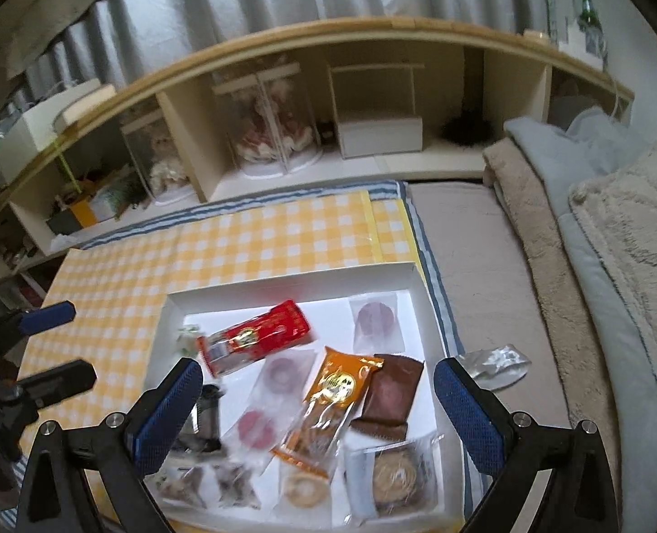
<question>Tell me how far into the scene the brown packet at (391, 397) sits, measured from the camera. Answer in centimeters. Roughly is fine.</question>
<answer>24 cm</answer>
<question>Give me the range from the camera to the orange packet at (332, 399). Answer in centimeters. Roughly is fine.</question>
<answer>23 cm</answer>
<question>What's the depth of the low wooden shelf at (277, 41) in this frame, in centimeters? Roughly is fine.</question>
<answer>30 cm</answer>
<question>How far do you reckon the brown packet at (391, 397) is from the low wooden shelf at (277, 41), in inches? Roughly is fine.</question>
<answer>18 in</answer>
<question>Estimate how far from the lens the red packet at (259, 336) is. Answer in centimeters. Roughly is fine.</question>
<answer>29 cm</answer>
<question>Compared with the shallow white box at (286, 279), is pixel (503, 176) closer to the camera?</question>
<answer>nope</answer>
